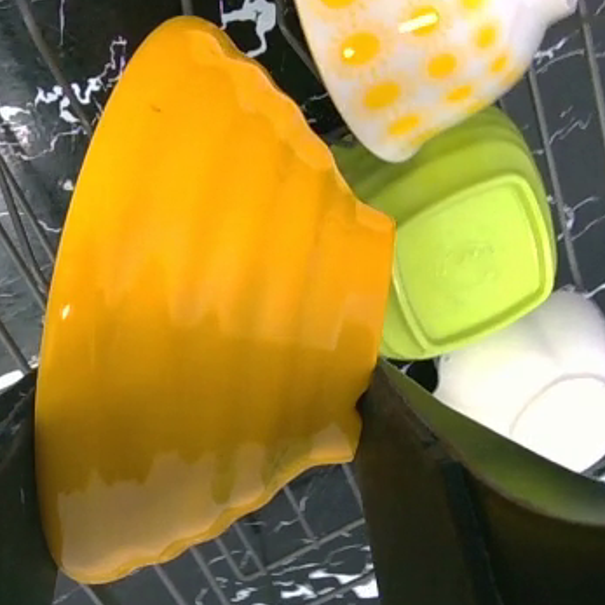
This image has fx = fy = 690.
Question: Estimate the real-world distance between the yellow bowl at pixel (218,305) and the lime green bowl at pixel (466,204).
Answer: They're about 15.7cm apart.

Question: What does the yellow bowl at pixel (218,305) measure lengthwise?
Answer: I'd put the yellow bowl at pixel (218,305) at 9.3cm.

